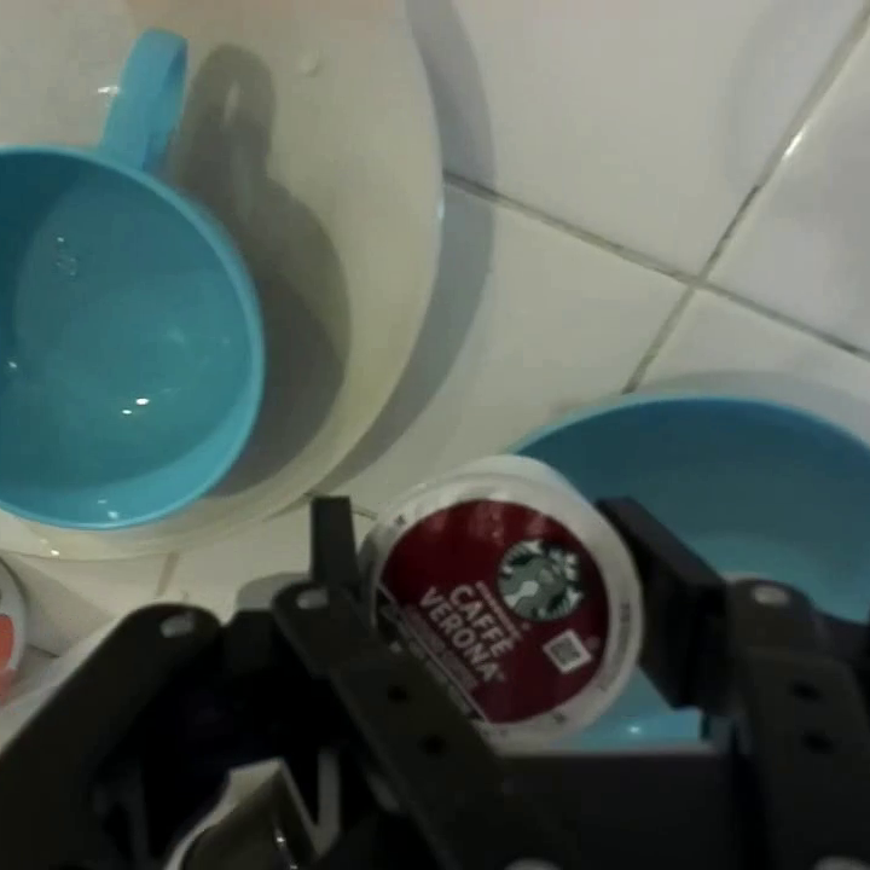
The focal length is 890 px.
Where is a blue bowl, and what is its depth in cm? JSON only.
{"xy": [779, 497], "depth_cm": 26.7}
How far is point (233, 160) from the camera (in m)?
0.243
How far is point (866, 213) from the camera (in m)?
0.239
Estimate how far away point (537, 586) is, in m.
0.152
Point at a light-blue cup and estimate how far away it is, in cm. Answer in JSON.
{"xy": [65, 318], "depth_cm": 26.7}
